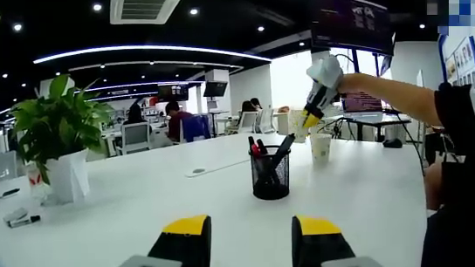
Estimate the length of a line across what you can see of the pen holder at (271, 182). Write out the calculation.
True size ≈ 7.3 cm
Opposite edges: (252, 172), (288, 172)
Size in the image = 288 - 252 = 36 px
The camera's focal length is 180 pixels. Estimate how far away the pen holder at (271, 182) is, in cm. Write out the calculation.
Distance from the camera = focal length * true size / size in the image = 180 * 7.3 / 36 = 36.5 cm
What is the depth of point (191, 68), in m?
5.621
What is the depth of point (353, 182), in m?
0.387
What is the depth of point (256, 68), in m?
5.462
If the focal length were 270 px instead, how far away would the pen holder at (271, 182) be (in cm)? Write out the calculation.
Distance from the camera = focal length * true size / size in the image = 270 * 7.3 / 36 = 54.8 cm
